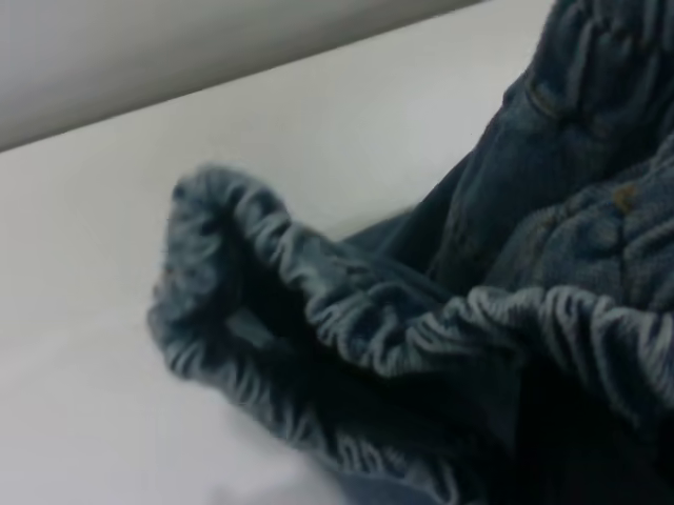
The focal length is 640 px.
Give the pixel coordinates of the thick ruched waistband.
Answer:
[348, 317]

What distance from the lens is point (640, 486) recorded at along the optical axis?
81mm
